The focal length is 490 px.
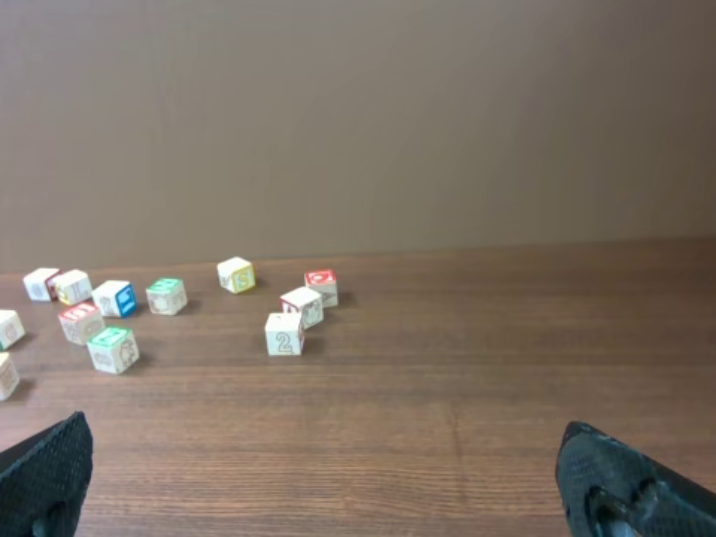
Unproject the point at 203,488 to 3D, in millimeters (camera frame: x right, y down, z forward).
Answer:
(-101, 144, 310)

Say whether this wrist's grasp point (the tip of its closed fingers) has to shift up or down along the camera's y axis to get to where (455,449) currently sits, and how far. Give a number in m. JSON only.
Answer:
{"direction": "down", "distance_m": 0.089}

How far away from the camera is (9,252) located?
2.045 feet

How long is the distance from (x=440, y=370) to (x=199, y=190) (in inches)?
14.56

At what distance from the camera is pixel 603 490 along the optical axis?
82mm

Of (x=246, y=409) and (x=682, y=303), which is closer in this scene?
(x=246, y=409)

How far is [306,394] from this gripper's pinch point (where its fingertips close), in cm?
30.6

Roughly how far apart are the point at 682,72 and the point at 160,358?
622 millimetres

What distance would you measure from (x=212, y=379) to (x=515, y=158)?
16.55 inches

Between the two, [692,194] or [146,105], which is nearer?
[146,105]

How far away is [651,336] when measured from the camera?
0.446 m

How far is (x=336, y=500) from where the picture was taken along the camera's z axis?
0.986ft

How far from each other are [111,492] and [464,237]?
1.555ft

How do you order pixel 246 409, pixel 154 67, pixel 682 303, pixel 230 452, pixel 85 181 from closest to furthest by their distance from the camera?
pixel 230 452
pixel 246 409
pixel 682 303
pixel 154 67
pixel 85 181

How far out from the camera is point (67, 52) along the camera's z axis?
1.701ft

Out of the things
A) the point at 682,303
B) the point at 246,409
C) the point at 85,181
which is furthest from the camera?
the point at 85,181

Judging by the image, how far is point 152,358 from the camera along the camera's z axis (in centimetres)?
44.2

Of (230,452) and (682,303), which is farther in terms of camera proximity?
(682,303)

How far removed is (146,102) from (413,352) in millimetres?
413

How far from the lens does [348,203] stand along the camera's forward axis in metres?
0.603

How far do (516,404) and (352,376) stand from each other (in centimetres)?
13.0

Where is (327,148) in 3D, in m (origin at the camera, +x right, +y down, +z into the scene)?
(-0.037, -0.142, 0.572)

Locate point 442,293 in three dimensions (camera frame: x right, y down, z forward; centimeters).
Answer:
(9.0, 2.6, 53.1)

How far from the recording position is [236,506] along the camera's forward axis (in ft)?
0.978

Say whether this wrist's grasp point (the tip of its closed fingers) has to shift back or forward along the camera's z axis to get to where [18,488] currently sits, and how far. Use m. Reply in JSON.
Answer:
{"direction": "back", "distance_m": 0.025}

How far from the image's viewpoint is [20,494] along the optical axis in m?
0.070

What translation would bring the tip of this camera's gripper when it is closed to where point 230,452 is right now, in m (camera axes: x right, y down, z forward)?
(-0.084, 0.096, 0.243)
